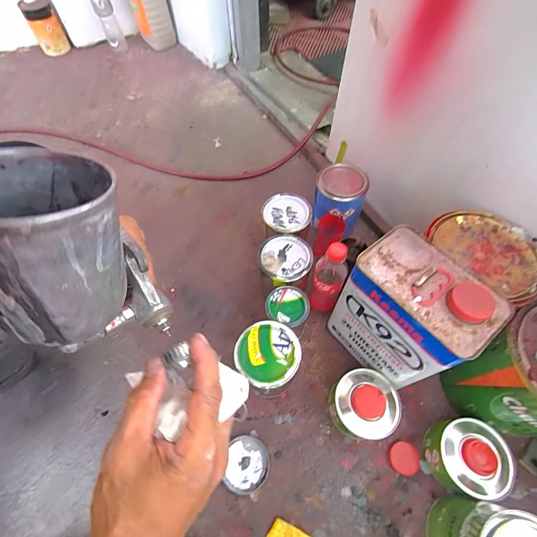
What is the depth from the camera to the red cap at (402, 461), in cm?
47.4
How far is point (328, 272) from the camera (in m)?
0.51
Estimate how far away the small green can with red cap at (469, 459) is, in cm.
44.6
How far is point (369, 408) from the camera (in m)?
0.44
